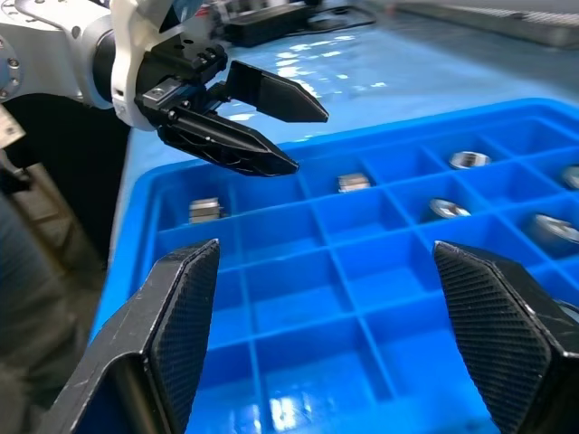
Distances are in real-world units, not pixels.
What is the distance between the spot at x=290, y=343 and the spot at x=231, y=136, measured point to point?
4.5 inches
What is the distance between the spot at x=420, y=241 and the spot at x=271, y=319, measured point to point?
4.0 inches
What is the distance between the spot at x=305, y=155 and the spot at x=99, y=97, measured point to point?
5.8 inches
From the camera's point of view, is the spot at x=305, y=155 more than 6.1 inches away? (yes/no)
yes
Tell me the distance from the camera to the spot at x=154, y=300.
2.7 inches
How far away from the viewer does the spot at x=420, y=241 sit?
8.5 inches
